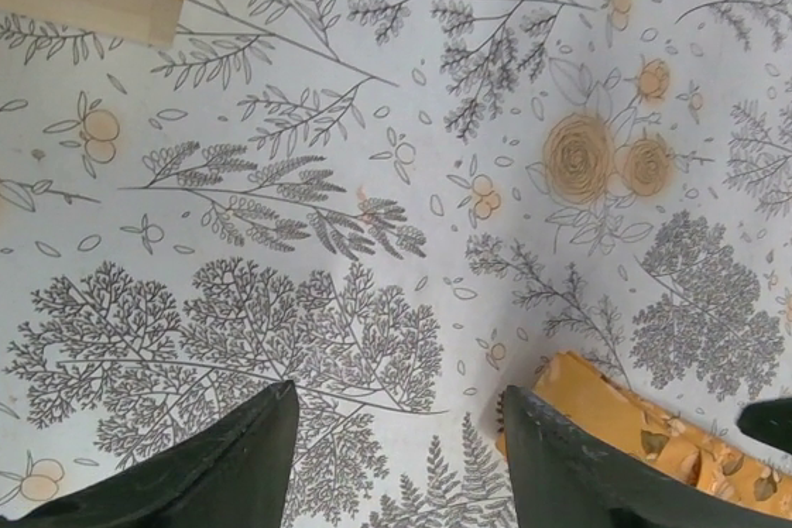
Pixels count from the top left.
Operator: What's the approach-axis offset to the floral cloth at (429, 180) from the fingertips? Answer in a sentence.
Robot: Only counting the approach direction, the floral cloth at (429, 180) is forward of the fingertip plane by 11.7 cm.
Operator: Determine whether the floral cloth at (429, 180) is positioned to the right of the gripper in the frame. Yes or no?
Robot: yes
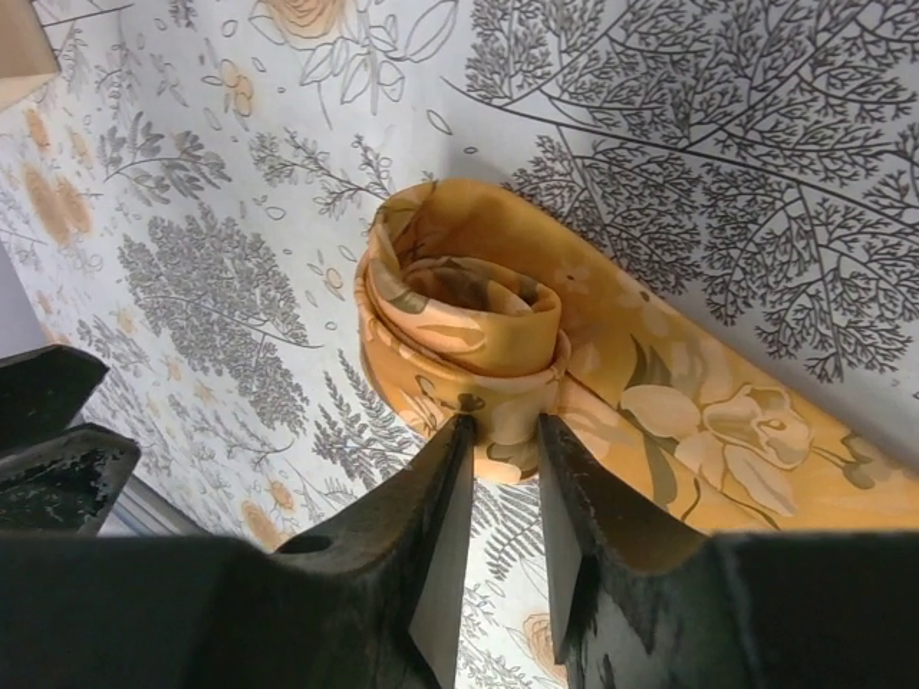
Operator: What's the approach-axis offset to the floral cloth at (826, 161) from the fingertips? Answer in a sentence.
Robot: Only counting the approach direction, the floral cloth at (826, 161) is forward of the fingertip plane by 1.3 cm.
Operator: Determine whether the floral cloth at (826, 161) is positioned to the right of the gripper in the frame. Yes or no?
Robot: yes
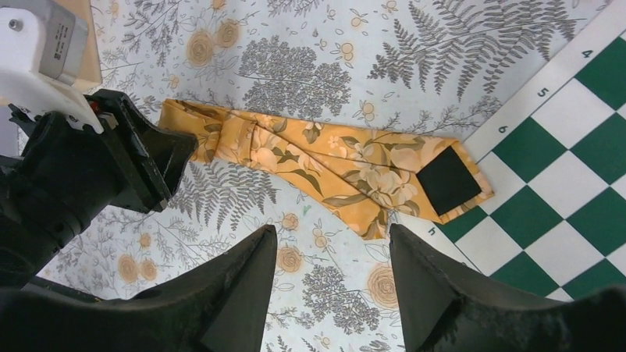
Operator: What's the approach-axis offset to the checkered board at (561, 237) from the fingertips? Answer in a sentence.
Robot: Only counting the approach direction, the checkered board at (561, 237) is forward of the fingertip plane by 5.4 cm.
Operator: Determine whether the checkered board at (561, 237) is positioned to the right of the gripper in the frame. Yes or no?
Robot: yes
